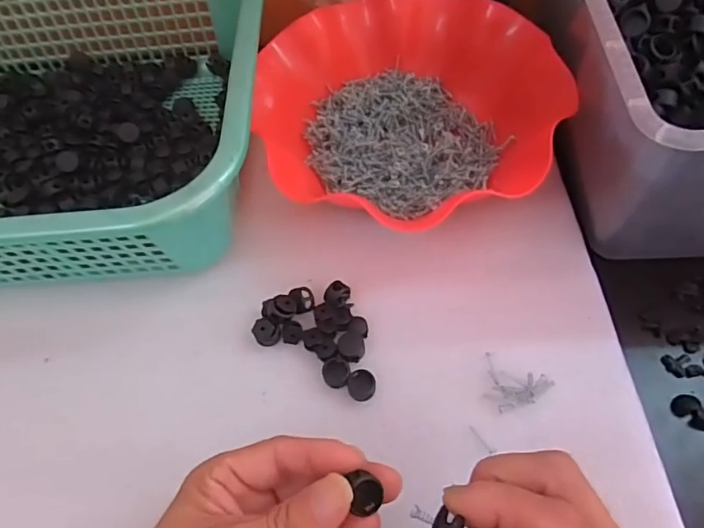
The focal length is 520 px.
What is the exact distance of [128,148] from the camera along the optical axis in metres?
0.418

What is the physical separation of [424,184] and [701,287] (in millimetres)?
197

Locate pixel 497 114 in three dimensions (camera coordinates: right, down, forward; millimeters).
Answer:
(113, -116, 407)

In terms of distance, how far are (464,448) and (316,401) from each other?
91 millimetres

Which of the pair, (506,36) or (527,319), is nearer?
(527,319)

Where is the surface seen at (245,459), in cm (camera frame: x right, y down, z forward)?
(-5.0, 9.1, 24.5)

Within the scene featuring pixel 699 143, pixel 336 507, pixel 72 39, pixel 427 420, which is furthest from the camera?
pixel 72 39

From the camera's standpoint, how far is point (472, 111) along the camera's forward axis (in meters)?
0.424

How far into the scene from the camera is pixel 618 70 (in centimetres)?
26.6

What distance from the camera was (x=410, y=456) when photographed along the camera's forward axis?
298 mm

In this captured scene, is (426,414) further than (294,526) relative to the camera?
Yes

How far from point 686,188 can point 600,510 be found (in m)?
0.178

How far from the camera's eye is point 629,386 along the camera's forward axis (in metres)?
0.308

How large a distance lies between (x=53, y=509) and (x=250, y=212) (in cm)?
22.6

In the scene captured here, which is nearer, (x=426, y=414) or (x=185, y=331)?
(x=426, y=414)

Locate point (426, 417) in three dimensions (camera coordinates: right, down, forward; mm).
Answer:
(44, 90, 309)

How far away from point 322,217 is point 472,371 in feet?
0.533

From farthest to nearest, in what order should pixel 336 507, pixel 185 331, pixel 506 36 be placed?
pixel 506 36 → pixel 185 331 → pixel 336 507

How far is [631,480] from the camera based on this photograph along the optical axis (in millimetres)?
282

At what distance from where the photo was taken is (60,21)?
46.9 cm

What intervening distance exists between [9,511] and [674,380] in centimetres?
40.9

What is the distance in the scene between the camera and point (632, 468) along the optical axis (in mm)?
285

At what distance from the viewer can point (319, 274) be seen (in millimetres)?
371
